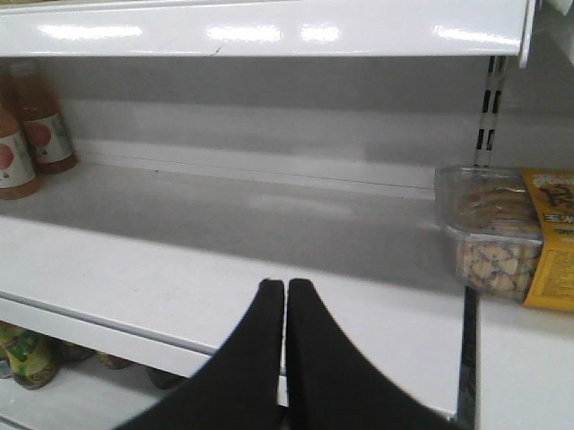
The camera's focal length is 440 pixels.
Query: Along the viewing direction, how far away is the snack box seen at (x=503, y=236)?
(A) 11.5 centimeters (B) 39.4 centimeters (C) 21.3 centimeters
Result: (B)
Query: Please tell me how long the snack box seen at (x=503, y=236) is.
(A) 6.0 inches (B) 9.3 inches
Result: (A)
